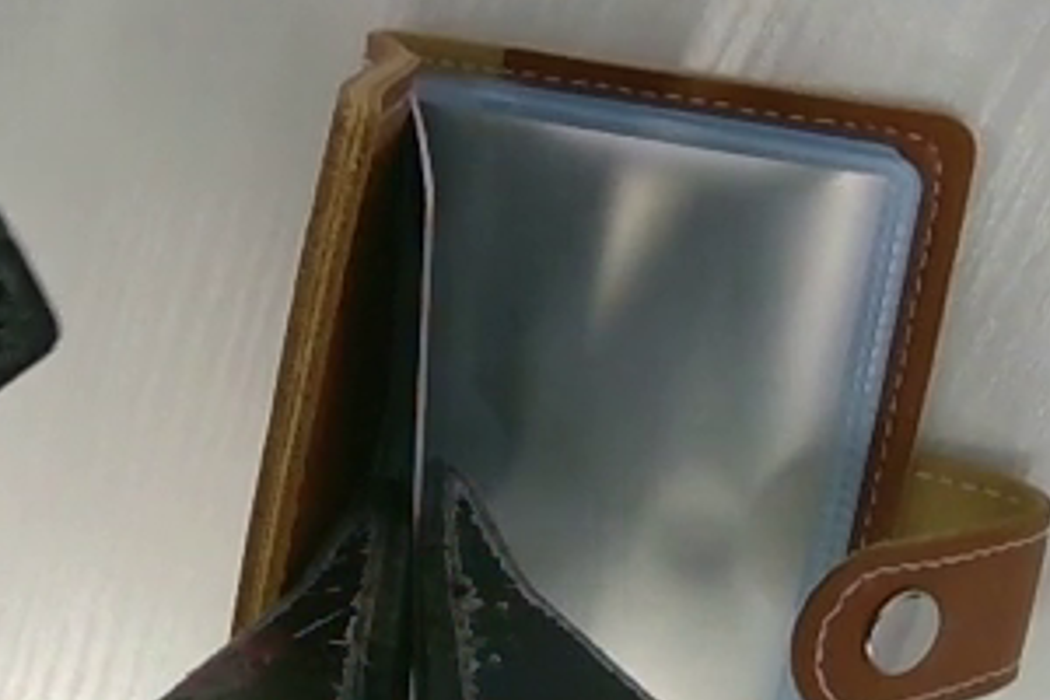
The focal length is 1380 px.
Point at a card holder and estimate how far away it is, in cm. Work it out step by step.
Pixel: (659, 341)
Edge pixels: (288, 339), (980, 467)
Size in the image = √((980 − 288)² + (467 − 339)²) = 704 px
Physical size ≈ 8.5 cm
Distance from the camera = focal length × physical size ÷ size in the image = 1380 × 8.5 ÷ 704 = 16.7 cm
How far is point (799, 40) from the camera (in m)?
0.163
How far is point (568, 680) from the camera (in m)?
0.090
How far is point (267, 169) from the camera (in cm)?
19.0
